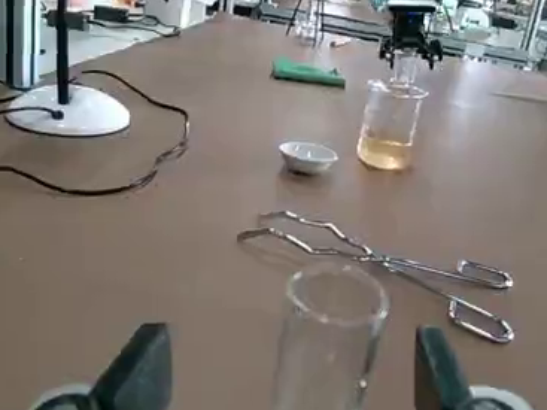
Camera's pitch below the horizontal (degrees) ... 24 degrees
